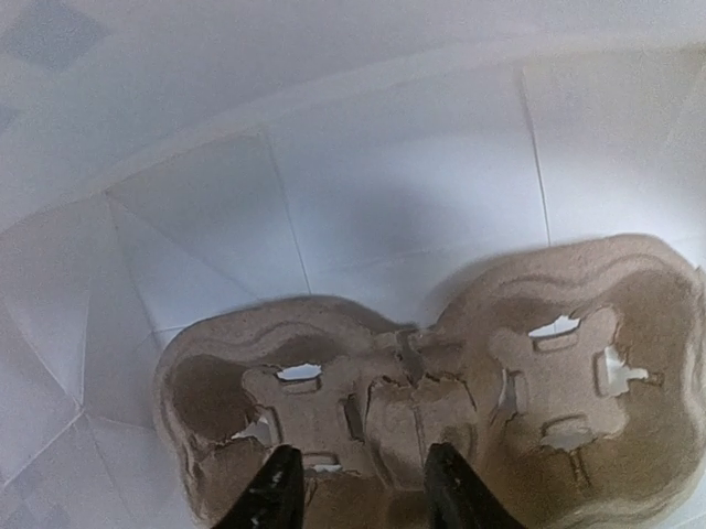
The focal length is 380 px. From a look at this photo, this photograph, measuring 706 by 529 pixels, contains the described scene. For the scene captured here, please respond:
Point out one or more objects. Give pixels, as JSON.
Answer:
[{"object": "brown cardboard cup carrier", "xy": [441, 409]}]

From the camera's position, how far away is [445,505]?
0.244ft

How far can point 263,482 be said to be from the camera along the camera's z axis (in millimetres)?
72
